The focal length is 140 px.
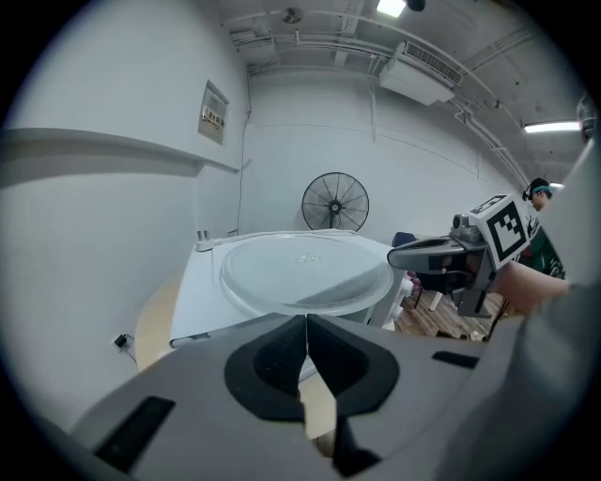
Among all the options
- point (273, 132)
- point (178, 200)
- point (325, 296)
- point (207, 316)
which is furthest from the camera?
point (273, 132)

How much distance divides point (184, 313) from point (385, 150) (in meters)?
2.42

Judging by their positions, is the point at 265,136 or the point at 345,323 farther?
the point at 265,136

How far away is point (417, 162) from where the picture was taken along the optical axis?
5.320ft

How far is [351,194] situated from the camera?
5.138 feet

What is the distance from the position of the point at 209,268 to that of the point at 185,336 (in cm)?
12.0

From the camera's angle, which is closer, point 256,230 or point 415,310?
point 415,310

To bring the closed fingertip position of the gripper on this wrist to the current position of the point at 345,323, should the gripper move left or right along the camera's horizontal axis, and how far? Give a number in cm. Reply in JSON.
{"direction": "right", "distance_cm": 2.1}

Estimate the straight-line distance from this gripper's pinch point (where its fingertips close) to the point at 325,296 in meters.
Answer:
0.04

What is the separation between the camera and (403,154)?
5.270ft

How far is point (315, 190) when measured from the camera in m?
1.61

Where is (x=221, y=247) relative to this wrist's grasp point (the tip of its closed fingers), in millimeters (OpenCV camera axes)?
(-172, -46, 154)

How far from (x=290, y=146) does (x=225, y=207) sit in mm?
1147

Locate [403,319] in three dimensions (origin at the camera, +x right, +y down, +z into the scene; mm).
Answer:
(1106, 832, 1239)

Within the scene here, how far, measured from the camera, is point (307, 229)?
193.3 cm

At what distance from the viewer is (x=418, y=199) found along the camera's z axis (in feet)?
5.88

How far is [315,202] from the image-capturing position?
165.4 centimetres

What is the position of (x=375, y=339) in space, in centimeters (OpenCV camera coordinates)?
(4.2, 5.5, 6.6)

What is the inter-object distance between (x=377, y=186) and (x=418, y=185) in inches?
29.10

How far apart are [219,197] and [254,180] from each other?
0.56 metres

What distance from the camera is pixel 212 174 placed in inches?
48.92

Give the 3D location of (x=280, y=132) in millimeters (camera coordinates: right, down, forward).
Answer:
(-289, -1480, 1587)

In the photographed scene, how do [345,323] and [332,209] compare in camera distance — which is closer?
[345,323]

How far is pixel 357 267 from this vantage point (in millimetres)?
193

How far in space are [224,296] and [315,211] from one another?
5.359ft

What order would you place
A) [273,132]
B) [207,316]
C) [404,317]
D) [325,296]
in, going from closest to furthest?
[207,316]
[325,296]
[404,317]
[273,132]

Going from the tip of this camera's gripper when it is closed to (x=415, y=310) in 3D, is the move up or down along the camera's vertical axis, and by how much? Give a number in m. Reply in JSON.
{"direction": "down", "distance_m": 0.745}
